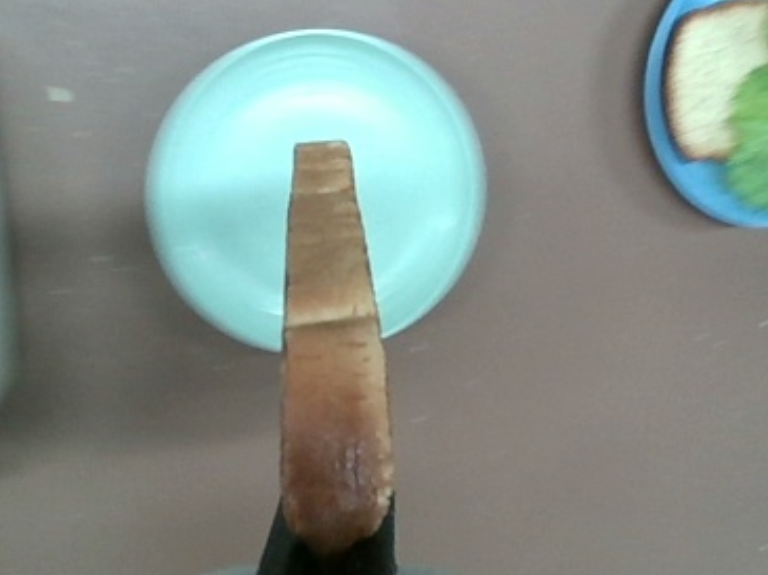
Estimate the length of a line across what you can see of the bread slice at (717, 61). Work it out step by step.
Real size ≈ 10.2 cm
Endpoints: (706, 157), (725, 1)
Size in pixels = √((725 − 706)² + (157 − 1)²) = 157 px
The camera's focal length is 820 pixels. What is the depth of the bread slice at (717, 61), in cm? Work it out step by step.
Distance = focal length × real size ÷ size in pixels = 820 × 10.2 ÷ 157 = 53.3 cm
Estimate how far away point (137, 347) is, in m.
0.512
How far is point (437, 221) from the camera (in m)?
0.523
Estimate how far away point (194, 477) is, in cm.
53.7
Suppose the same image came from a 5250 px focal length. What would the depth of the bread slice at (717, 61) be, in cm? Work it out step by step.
Distance = focal length × real size ÷ size in pixels = 5250 × 10.2 ÷ 157 = 341.1 cm
